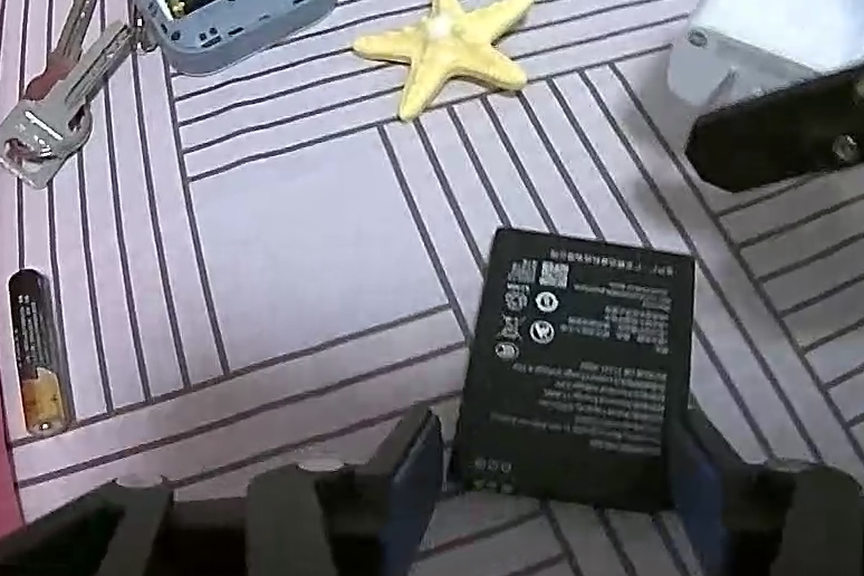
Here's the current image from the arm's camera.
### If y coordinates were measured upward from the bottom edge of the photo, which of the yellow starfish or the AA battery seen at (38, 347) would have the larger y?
the yellow starfish

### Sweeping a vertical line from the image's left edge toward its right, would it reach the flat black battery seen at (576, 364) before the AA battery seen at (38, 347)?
no

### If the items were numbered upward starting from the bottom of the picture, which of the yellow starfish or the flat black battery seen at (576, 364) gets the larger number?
the yellow starfish

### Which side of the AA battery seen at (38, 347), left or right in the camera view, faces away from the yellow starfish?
left

